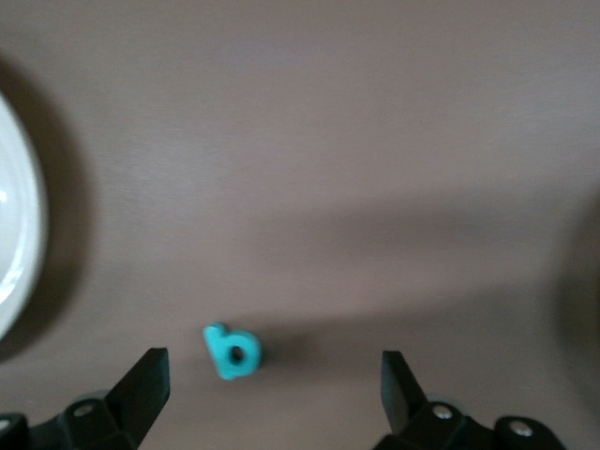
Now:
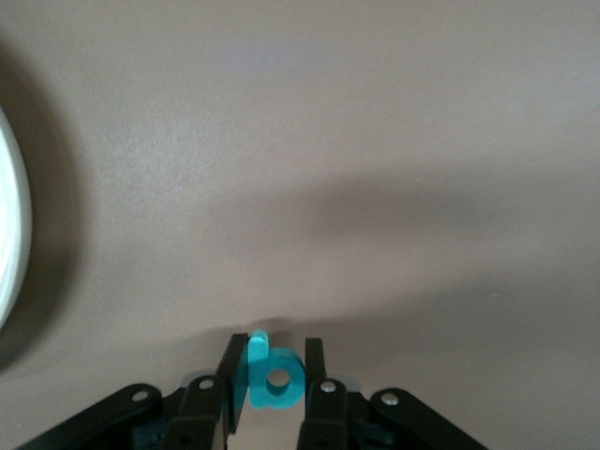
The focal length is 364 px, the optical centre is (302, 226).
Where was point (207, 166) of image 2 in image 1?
[192, 184]
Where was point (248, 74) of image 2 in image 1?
[227, 109]
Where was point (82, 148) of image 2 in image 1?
[91, 168]
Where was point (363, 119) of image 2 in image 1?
[321, 147]
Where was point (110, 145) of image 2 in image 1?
[113, 166]
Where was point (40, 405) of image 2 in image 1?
[48, 384]
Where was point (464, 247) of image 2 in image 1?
[407, 255]
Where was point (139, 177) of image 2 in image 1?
[136, 193]
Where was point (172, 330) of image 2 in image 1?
[159, 322]
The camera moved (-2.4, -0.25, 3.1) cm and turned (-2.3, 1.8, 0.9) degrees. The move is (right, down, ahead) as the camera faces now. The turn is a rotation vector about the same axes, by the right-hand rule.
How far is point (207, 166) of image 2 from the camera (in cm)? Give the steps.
Match in image 1: (192, 184)
Lens distortion: small
Without the rotation = (192, 184) rotated by (2.3, -1.8, -0.9) degrees = (178, 170)
Shift in x = 178 - 207 = -29 px
Pixels from centre = 178 - 302 = -124 px
Depth = (focal length * move right - pixels from centre * move ahead) / shift = (364 * (-2.4) - (-124) * 3.1) / (-29) = (-873.6 - (-384.4)) / (-29) = -489.2 / (-29) = 16.9 cm
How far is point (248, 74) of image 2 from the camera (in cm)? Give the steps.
Match in image 1: (227, 109)
Lens distortion: small
Without the rotation = (227, 109) rotated by (2.3, -1.8, -0.9) degrees = (212, 93)
Shift in x = 212 - 248 = -36 px
Pixels from centre = 212 - 302 = -90 px
Depth = (focal length * move right - pixels from centre * move ahead) / shift = (364 * (-2.4) - (-90) * 3.1) / (-36) = (-873.6 - (-279)) / (-36) = -594.6 / (-36) = 16.5 cm
